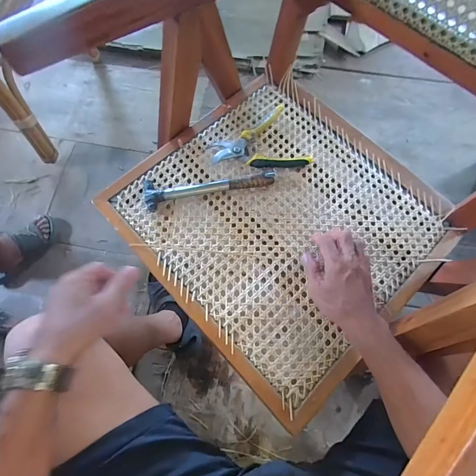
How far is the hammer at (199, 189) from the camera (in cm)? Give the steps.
Opposite edges: (143, 193), (274, 182)
True size across the view ≈ 23.5 cm
Apparent size = √((274 − 143)² + (193 − 182)²) = 131 px
Focal length ≈ 300 px
Distance from the camera = focal length × true size / apparent size = 300 × 23.5 / 131 = 53.8 cm
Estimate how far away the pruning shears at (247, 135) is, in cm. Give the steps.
Opposite edges: (206, 147), (283, 105)
True size across the view ≈ 16.7 cm
Apparent size = √((283 − 206)² + (147 − 105)²) = 88 px
Distance from the camera = focal length × true size / apparent size = 300 × 16.7 / 88 = 56.9 cm
